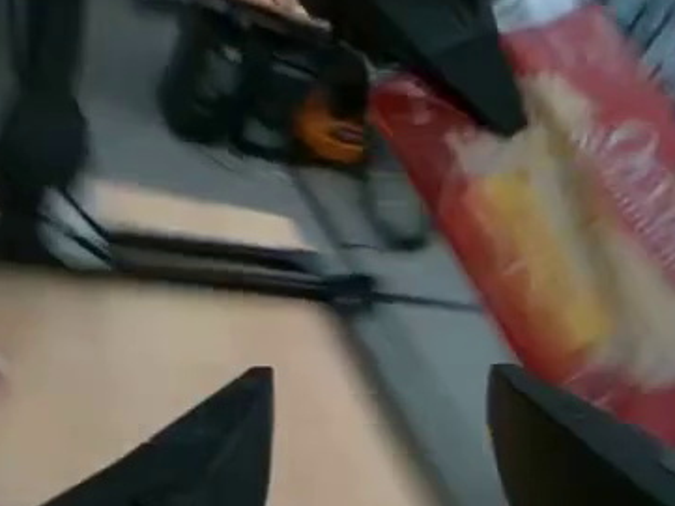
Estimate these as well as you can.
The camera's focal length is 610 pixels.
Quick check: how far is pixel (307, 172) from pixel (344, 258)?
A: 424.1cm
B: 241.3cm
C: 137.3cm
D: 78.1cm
D
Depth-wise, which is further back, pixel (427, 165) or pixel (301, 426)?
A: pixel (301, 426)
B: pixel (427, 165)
A
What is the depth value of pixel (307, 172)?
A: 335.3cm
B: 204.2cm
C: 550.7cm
A
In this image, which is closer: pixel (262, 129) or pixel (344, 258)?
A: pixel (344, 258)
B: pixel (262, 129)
A
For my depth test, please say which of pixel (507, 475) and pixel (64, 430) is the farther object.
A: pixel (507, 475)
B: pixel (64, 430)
B
